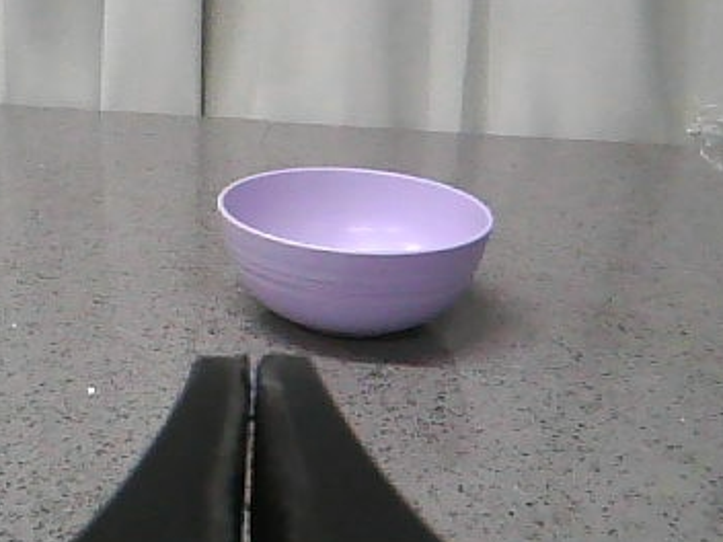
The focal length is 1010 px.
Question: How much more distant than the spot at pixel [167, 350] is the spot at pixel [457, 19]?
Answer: 438 millimetres.

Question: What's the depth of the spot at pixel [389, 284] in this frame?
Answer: 447 millimetres.

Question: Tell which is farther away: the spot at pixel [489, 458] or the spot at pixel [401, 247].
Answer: The spot at pixel [401, 247].

